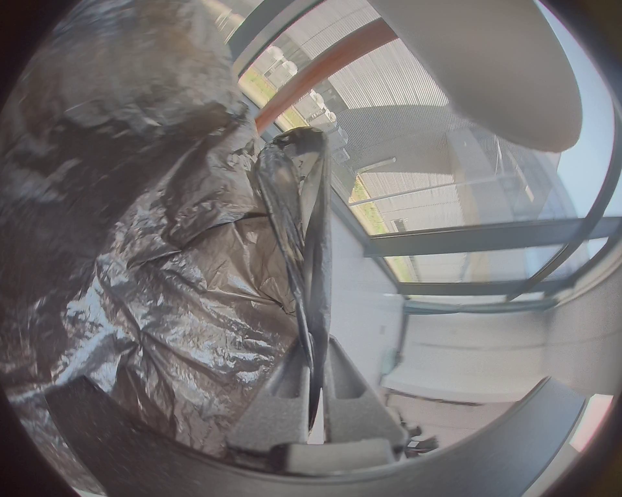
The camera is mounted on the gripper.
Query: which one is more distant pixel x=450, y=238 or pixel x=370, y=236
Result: pixel x=370, y=236
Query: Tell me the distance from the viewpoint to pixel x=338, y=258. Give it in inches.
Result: 41.2 inches
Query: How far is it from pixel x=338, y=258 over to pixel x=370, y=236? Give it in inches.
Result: 16.3 inches
